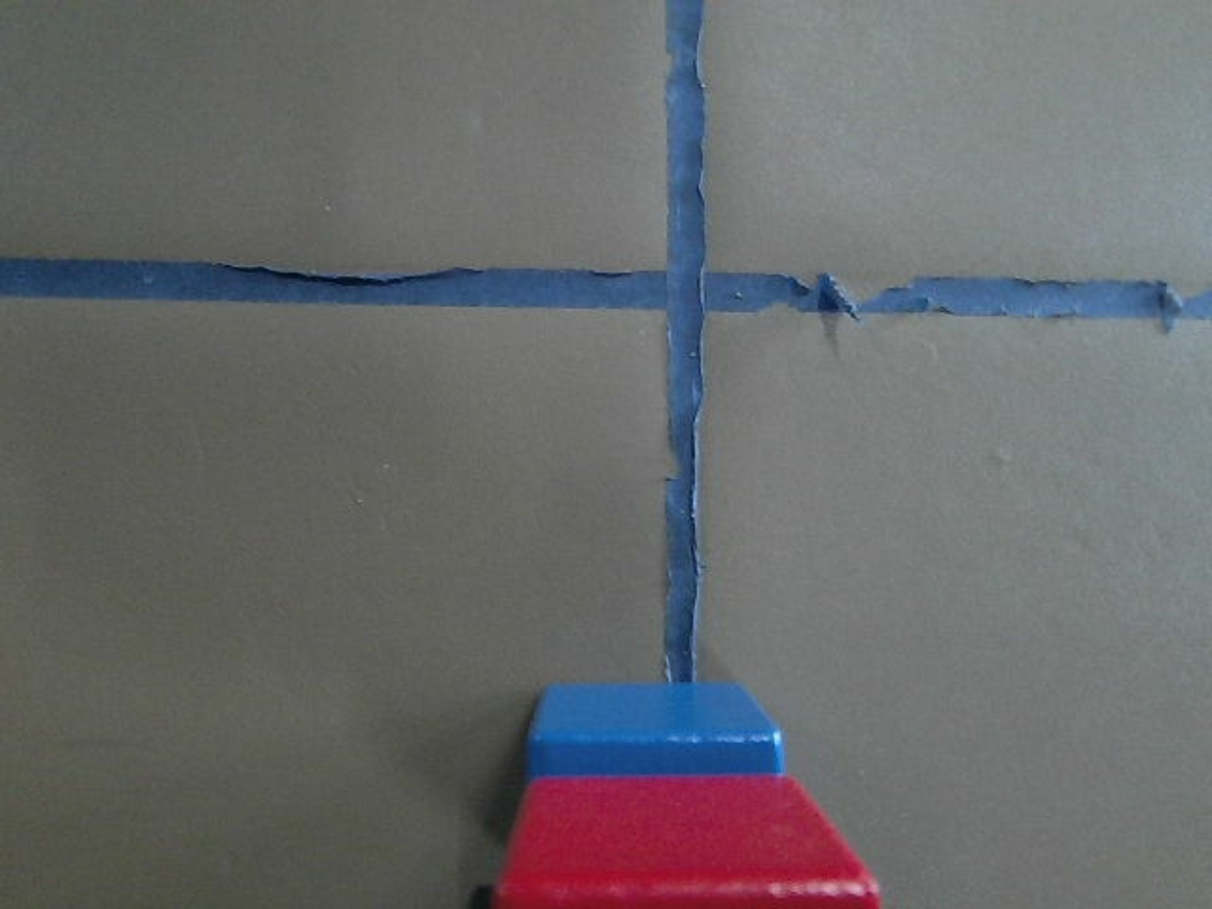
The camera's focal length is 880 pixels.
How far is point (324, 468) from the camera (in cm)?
22.0
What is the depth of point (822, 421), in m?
0.225
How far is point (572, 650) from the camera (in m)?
0.220
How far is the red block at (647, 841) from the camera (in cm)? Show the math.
Physical size ~ 5.2 cm
Edges: (512, 841), (843, 841)
Apparent size = 843 - 512 = 331 px
Distance from the camera = focal length * physical size / apparent size = 880 * 5.2 / 331 = 13.8 cm
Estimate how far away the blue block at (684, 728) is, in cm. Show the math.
Physical size ~ 4.9 cm
Edges: (530, 731), (776, 727)
Apparent size = sqrt((776 - 530)**2 + (731 - 727)**2) = 246 px
Distance from the camera = focal length * physical size / apparent size = 880 * 4.9 / 246 = 17.5 cm
